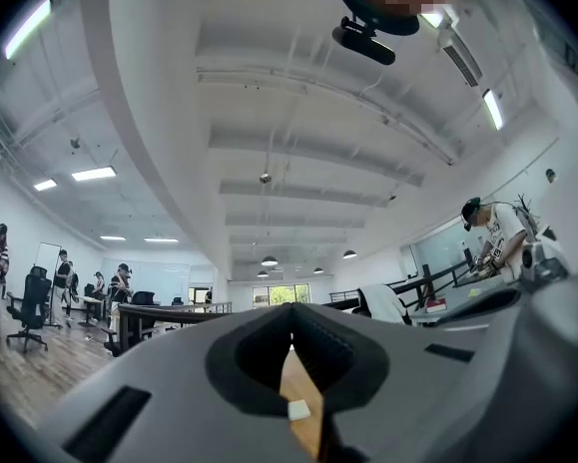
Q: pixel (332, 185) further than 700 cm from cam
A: No
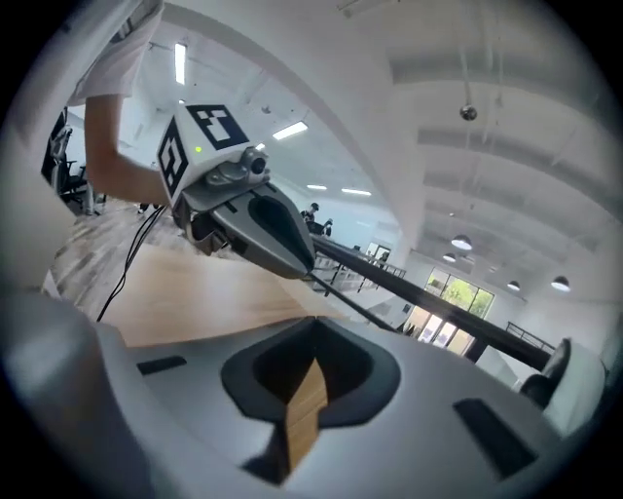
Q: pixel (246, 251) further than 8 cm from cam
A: Yes
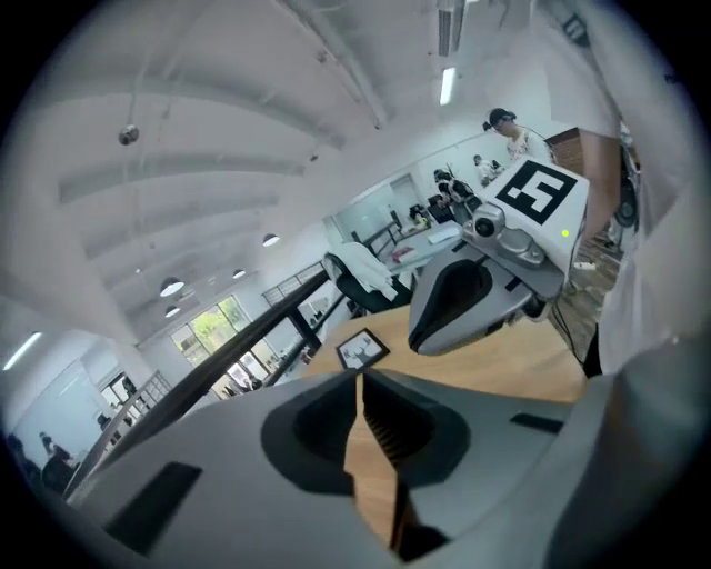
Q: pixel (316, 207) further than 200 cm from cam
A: Yes
